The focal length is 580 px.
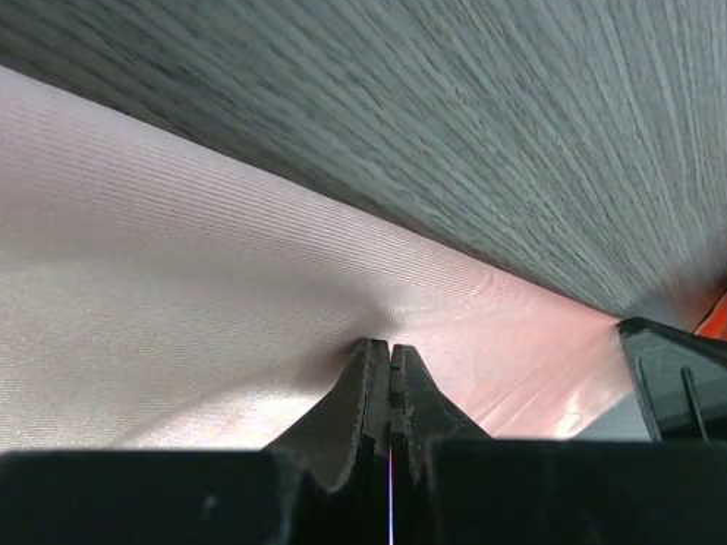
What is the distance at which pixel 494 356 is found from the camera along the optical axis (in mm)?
207

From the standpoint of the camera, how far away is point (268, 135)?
9.1 cm

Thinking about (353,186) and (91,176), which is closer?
(91,176)

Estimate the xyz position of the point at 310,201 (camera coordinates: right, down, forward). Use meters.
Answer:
(-0.010, -0.013, 0.105)

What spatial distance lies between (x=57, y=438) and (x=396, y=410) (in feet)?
0.21

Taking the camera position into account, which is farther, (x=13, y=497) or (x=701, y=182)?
(x=701, y=182)

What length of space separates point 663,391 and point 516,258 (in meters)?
0.17

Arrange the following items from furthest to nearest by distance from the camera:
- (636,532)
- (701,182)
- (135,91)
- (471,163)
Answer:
(701,182)
(471,163)
(135,91)
(636,532)

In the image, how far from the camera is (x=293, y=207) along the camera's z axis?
10.4 centimetres

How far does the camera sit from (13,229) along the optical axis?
7.9cm

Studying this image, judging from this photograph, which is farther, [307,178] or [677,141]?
[677,141]

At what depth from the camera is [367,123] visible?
10.0 centimetres

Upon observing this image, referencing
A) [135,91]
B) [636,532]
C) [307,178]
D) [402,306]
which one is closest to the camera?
[636,532]

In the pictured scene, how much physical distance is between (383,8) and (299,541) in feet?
0.25

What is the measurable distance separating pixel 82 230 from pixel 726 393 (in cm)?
30.1

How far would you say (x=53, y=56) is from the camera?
0.07m

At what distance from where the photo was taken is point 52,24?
0.07 m

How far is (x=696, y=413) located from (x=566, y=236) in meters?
0.17

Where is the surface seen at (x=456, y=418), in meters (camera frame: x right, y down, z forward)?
(0.015, 0.023, 0.090)

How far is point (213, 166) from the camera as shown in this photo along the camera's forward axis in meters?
0.09

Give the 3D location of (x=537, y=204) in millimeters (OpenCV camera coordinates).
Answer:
(47, -18, 153)

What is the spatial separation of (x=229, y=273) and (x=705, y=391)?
26.8 centimetres

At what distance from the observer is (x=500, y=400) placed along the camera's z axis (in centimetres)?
23.8
